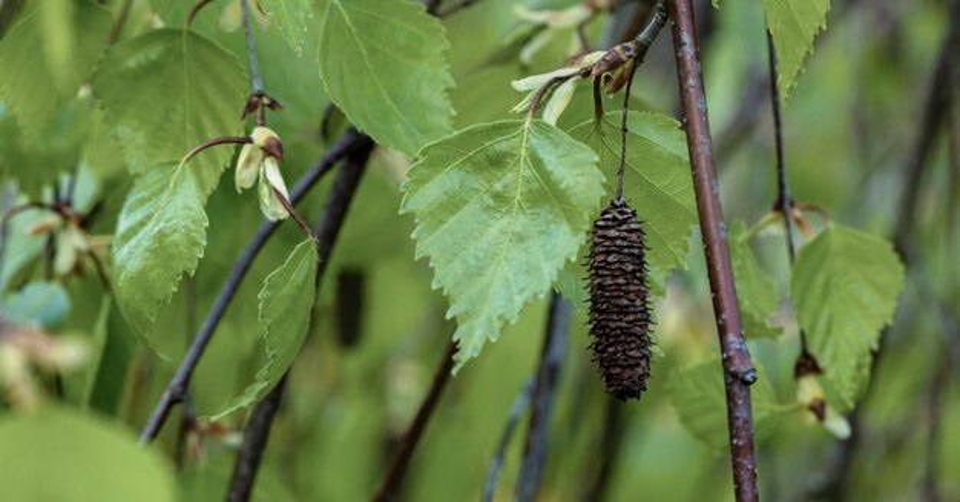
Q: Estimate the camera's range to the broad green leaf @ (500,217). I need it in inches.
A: It's roughly 13.0 in from the lens.
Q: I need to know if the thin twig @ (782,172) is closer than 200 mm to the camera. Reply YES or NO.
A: NO.
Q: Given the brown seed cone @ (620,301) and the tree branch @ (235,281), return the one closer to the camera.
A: Looks like the brown seed cone.
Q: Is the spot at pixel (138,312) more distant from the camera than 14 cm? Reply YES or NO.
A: YES.
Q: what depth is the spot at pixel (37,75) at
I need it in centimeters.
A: 39.9 cm.
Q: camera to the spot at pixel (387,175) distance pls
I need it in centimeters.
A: About 55.4 cm from the camera.
